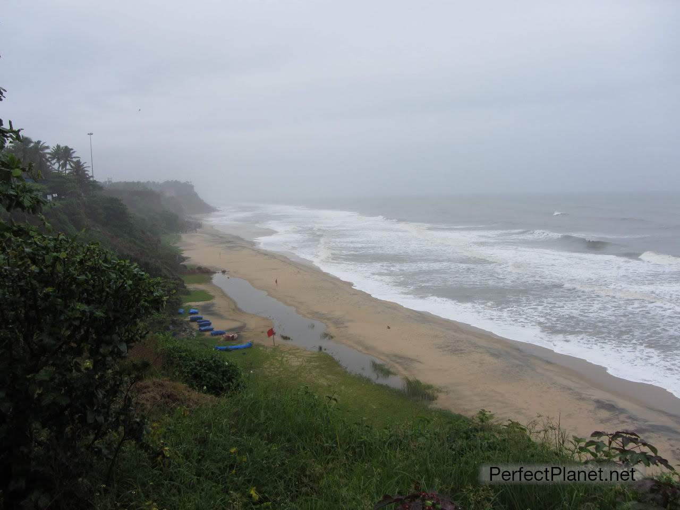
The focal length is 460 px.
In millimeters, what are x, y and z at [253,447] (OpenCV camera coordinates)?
(-805, 1780, 4246)

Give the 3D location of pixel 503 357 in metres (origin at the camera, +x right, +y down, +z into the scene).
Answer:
(4.52, 2.84, 12.65)

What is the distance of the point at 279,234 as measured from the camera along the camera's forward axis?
150ft

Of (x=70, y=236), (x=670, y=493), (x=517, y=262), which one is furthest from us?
(x=517, y=262)

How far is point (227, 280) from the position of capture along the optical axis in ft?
76.9

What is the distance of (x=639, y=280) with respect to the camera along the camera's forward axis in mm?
21656

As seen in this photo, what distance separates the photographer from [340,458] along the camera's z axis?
443 cm

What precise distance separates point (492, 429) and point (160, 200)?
67.5m

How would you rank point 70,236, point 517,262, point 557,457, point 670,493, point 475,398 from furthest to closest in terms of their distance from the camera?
point 517,262 → point 475,398 → point 557,457 → point 70,236 → point 670,493

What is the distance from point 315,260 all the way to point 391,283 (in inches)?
320

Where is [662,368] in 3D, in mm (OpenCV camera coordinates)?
(8219, 2907, 11688)

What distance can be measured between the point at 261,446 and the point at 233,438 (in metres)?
0.28

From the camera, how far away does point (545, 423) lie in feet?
30.0

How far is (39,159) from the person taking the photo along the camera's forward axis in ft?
111

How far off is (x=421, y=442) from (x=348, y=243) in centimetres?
3292

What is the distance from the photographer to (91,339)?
2807mm

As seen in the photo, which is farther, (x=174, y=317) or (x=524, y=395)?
(x=174, y=317)

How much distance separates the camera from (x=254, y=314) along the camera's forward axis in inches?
676

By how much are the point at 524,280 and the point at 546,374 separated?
1102 centimetres

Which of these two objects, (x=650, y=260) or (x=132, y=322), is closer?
(x=132, y=322)

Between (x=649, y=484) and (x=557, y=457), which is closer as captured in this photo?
(x=649, y=484)

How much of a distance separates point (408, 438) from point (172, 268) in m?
21.0

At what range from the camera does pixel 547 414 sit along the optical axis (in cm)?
967
